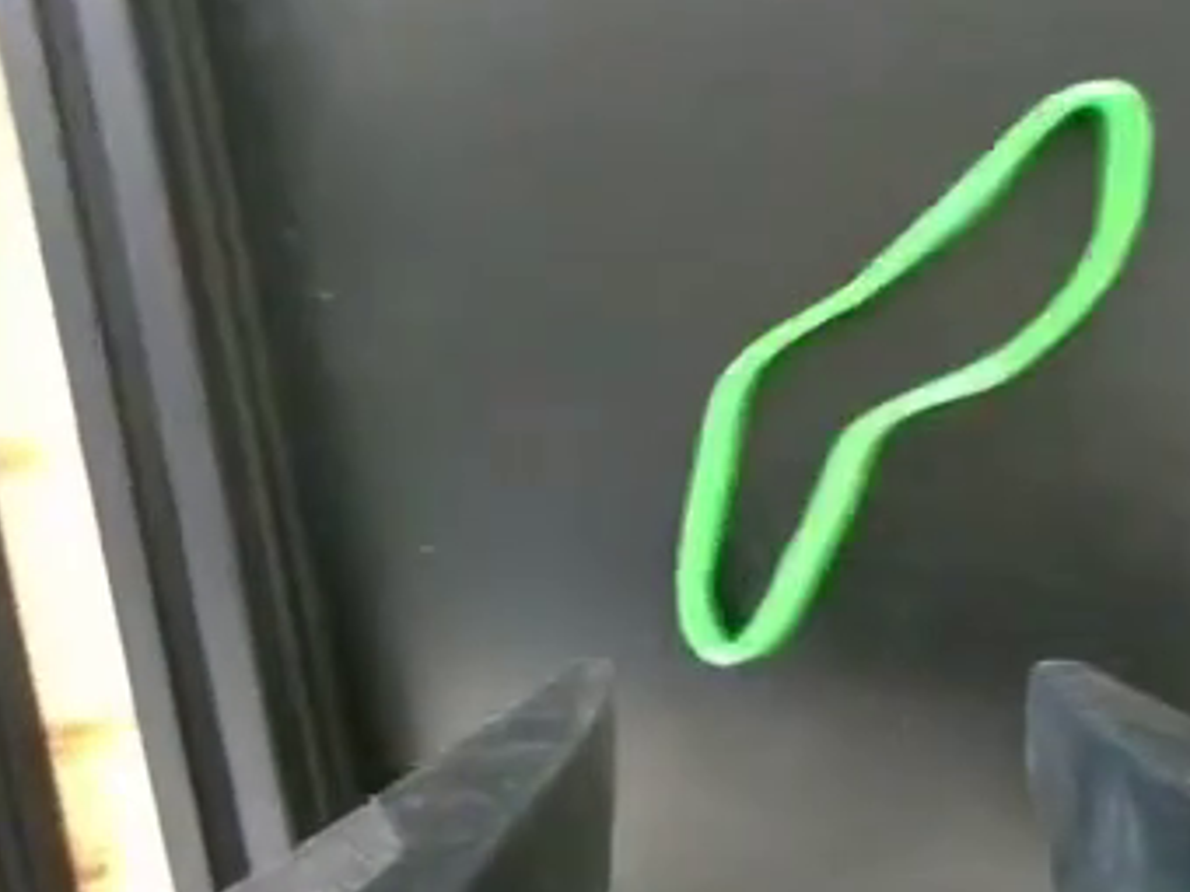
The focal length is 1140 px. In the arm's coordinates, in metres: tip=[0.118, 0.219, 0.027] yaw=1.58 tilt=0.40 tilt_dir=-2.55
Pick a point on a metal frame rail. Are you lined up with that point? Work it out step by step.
Metal frame rail: pixel (120, 397)
Going straight down, the gripper lands at: (866, 659)
Gap right in the picture ≈ -0.100 m
Gap up in the picture ≈ 0.034 m
Picture right, in the arm's axes = (cos(yaw), sin(yaw)) = (cos(1.58), sin(1.58)) = (-0.009, 1.000)
Picture up, in the arm's axes = (-sin(yaw), cos(yaw)) = (-1.000, -0.009)
Move = gap right × picture right + gap up × picture up = -0.100 × (-0.009, 1.000) + 0.034 × (-1.000, -0.009) = (-0.033, -0.100) m
Target = tip + move = (0.118, 0.219) + (-0.033, -0.100) = (0.085, 0.119) m
Distance to move = √((-0.033)² + (-0.100)²) = 0.105 m
Lined up (within 0.02 m)? 0.105 ≥ 0.02, so no
